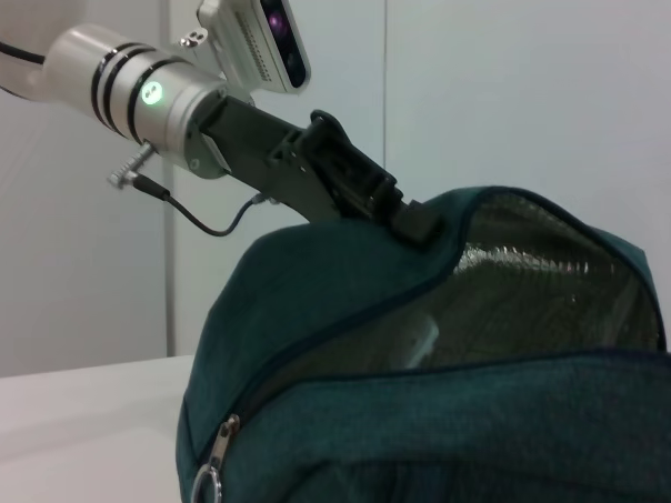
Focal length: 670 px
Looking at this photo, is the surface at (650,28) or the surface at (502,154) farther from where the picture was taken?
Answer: surface at (502,154)
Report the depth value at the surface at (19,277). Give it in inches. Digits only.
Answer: 54.6
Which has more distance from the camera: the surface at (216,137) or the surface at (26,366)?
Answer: surface at (26,366)
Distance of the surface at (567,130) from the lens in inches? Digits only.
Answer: 20.1
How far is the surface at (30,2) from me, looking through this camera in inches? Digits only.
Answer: 17.7
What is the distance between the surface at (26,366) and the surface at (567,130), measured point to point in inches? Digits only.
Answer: 50.5
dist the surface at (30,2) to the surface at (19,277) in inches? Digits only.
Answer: 41.6
